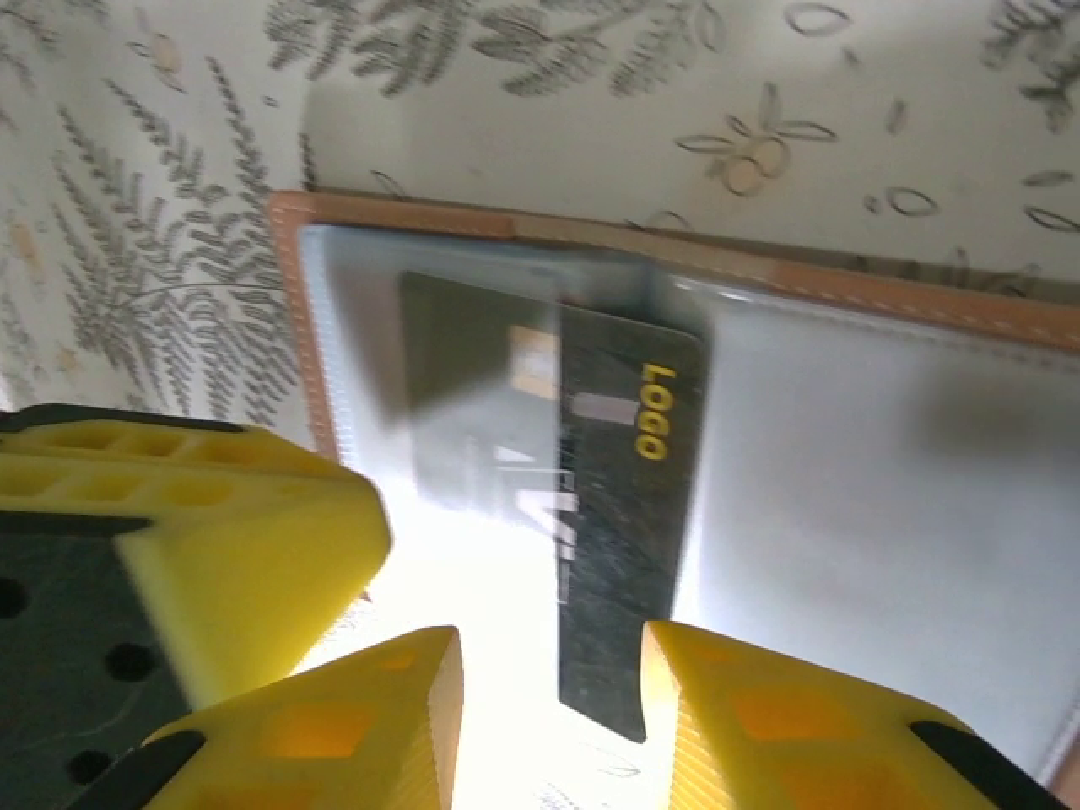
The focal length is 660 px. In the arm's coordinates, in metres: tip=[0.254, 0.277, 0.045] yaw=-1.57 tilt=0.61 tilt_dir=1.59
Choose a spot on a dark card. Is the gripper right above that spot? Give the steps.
Dark card: pixel (628, 507)
Where the gripper would land: (632, 564)
Error right in the image ~ -0.001 m
Error up in the image ~ 0.011 m
Image right, in the arm's axes = (cos(yaw), sin(yaw)) = (cos(-1.57), sin(-1.57)) = (0.001, -1.000)
Image up, in the arm's axes = (-sin(yaw), cos(yaw)) = (1.000, 0.001)
Move = error right * image right + error up * image up = -0.001 * (0.001, -1.000) + 0.011 * (1.000, 0.001) = (0.011, 0.001) m
Goal = tip + move = (0.254, 0.277) + (0.011, 0.001) = (0.265, 0.278) m
Distance to move = sqrt(0.011**2 + 0.001**2) = 0.011 m
Lined up (within 0.02 m)? 0.011 < 0.02, so yes
